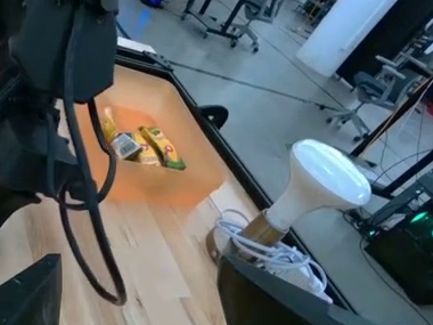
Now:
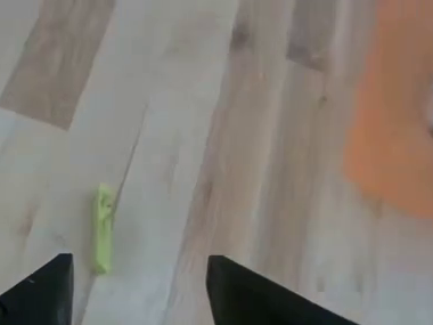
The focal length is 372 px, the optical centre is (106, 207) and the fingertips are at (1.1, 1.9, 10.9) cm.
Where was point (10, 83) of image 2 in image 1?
out of view
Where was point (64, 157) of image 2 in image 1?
out of view
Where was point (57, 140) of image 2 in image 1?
out of view
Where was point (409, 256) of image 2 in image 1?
[141, 219]
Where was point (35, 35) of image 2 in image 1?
out of view
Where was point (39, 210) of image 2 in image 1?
out of view
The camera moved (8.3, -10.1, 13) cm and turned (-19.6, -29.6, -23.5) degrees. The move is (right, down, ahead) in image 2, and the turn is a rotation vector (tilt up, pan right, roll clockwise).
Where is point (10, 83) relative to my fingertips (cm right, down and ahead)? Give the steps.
Same point in image 1: out of view, so can't triangulate
Depth ≈ 23.5 cm
Right of the camera = (x - centre x) * depth / focal length = (10 - 106) * 23.5 / 372 = -6.1 cm
Down from the camera = (y - centre y) * depth / focal length = (83 - 207) * 23.5 / 372 = -7.8 cm
Offset = (right, down, depth) - fingertips = (-6.1, -7.8, 23.5) - (1.1, 1.9, 10.9) = (-7.2, -9.7, 12.6) cm
Between the fingers? no
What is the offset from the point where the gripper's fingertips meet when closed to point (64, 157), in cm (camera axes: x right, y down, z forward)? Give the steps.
Same point in image 1: out of view, so can't triangulate
Depth ≈ 22.8 cm
Right of the camera = (x - centre x) * depth / focal length = (64 - 106) * 22.8 / 372 = -2.6 cm
Down from the camera = (y - centre y) * depth / focal length = (157 - 207) * 22.8 / 372 = -3.1 cm
Offset = (right, down, depth) - fingertips = (-2.6, -3.1, 22.8) - (1.1, 1.9, 10.9) = (-3.7, -5.0, 11.9) cm
Between the fingers? no
